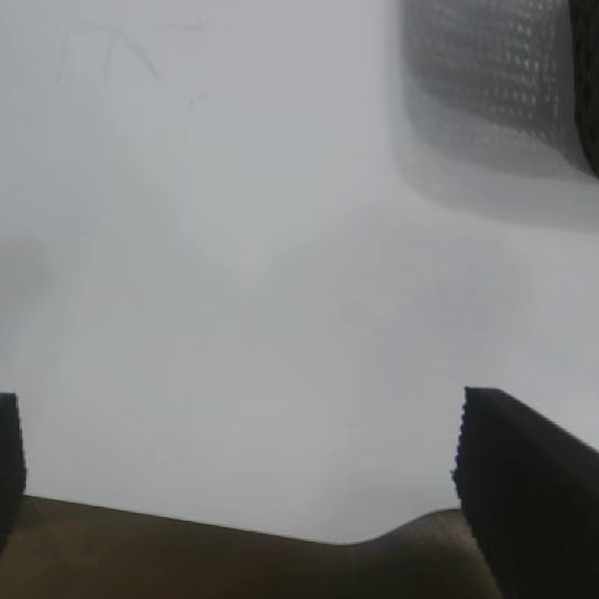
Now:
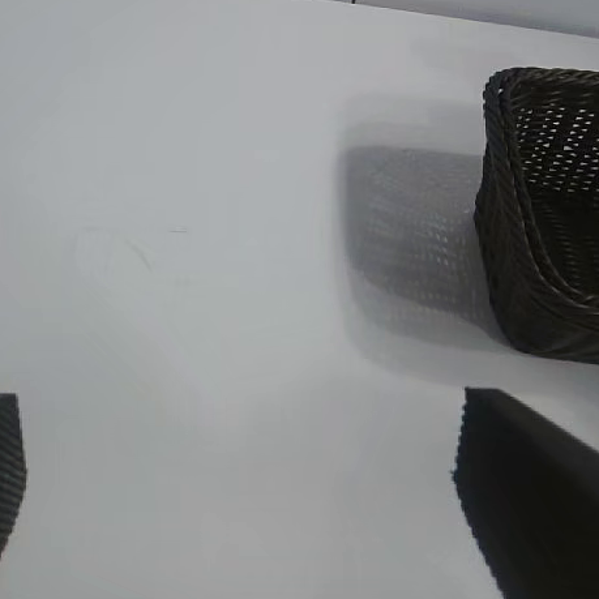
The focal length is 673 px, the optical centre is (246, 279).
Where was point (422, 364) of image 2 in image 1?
[482, 198]
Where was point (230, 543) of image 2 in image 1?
[253, 404]
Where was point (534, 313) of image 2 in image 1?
out of view
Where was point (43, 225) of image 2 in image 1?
[28, 19]
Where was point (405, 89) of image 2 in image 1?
out of view
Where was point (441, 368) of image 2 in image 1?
[505, 203]
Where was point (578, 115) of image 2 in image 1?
out of view
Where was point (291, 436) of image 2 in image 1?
[324, 286]
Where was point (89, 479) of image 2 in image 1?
[99, 334]
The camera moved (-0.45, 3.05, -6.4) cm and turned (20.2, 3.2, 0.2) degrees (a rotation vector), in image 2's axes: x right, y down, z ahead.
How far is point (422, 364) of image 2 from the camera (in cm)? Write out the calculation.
Same point in image 1: (482, 198)
Lens distortion: small
With the camera's turn undone = (482, 198) rotated by (-20.2, -3.2, -0.2) degrees = (445, 437)
Shift in y = 437 - 364 = 73 px
Pixels from centre = 437 - 279 = 158 px
Depth = (focal length × move down - pixels from centre × move ahead) / shift = (673 × 3.05 - 158 × (-6.4)) / 73 = (2052.65 - (-1011.2)) / 73 = 3063.85 / 73 = 42.0 cm
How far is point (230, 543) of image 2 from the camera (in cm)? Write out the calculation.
Same point in image 1: (253, 404)
Lens distortion: small
With the camera's turn undone = (253, 404) rotated by (-20.2, -3.2, -0.2) degrees = (214, 679)
Shift in y = 679 - 543 = 136 px
Pixels from centre = 679 - 279 = 400 px
Depth = (focal length × move down - pixels from centre × move ahead) / shift = (673 × 3.05 - 400 × (-6.4)) / 136 = (2052.65 - (-2560)) / 136 = 4612.65 / 136 = 33.9 cm
